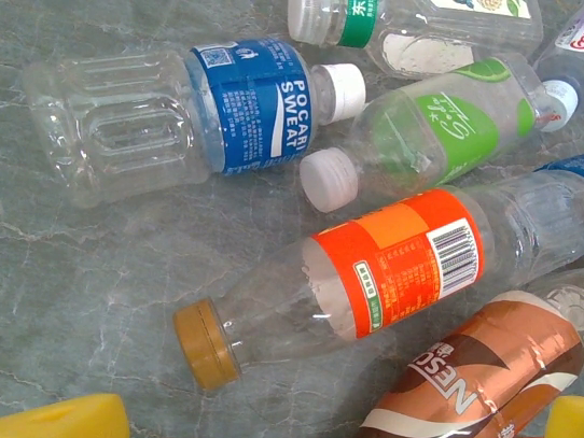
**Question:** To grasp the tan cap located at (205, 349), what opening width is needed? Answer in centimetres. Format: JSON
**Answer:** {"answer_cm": 1.7}

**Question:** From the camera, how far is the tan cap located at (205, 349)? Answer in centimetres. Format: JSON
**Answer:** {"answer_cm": 17.6}

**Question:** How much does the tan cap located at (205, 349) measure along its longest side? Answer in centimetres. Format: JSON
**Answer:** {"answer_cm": 3.7}

